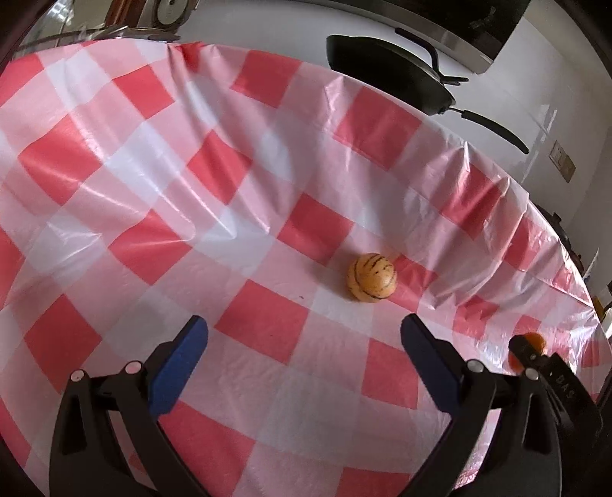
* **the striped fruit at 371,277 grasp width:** 4cm
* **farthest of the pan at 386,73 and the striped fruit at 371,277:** the pan
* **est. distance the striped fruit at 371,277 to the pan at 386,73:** 37cm
